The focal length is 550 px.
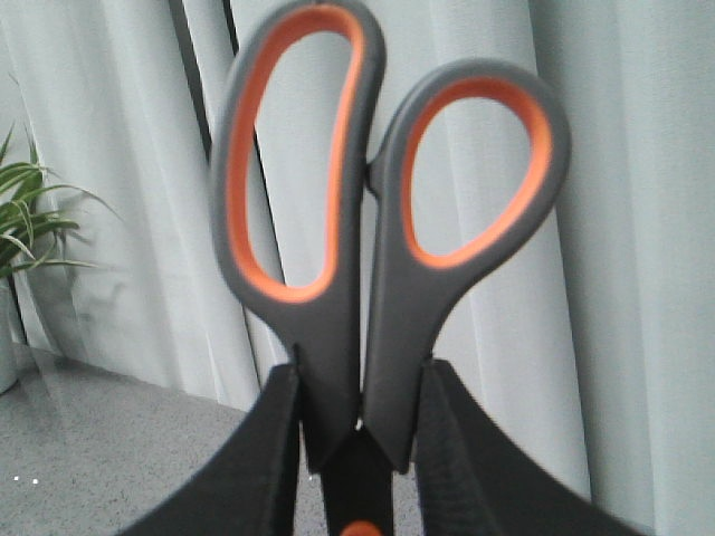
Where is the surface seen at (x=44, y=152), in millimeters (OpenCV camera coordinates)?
(-399, -131, 693)

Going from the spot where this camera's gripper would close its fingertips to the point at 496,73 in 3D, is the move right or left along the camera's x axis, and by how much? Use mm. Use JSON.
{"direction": "right", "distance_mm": 24}

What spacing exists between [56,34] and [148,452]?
464 mm

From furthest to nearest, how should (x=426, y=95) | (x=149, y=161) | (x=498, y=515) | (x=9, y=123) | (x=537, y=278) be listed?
(x=9, y=123), (x=149, y=161), (x=537, y=278), (x=426, y=95), (x=498, y=515)

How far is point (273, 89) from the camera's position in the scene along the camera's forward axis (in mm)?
444

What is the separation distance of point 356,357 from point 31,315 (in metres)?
0.918

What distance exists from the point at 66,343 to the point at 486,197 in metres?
0.713

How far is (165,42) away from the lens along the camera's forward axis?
0.516 metres

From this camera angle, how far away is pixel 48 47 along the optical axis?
0.626 meters

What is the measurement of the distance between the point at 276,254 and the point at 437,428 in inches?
17.70

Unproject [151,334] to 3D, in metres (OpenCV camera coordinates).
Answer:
(-0.263, 0.097, 0.688)

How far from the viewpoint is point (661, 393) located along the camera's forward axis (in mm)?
348

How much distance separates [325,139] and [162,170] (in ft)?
0.678

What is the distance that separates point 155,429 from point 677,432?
49.6 centimetres

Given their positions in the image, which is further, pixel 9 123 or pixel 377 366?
pixel 9 123

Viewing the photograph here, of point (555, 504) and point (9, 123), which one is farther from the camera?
point (9, 123)

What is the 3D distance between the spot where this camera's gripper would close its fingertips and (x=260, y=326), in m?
0.473

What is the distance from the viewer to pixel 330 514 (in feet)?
0.369

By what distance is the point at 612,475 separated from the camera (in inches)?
15.92

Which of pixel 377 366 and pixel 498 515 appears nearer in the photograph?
pixel 498 515

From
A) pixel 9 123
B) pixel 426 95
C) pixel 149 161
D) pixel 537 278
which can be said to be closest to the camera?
pixel 426 95

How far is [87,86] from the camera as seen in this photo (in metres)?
0.608

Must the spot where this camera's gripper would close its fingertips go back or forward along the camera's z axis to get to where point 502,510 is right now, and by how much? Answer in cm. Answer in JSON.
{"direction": "back", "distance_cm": 5.4}

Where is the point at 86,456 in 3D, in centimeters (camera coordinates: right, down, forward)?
(-28.1, 20.4, 56.4)

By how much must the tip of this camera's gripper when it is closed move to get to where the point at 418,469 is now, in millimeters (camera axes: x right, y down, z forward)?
(10, 10, -10)

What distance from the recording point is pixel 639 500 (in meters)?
0.390

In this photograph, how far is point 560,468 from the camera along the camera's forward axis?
41.1 cm
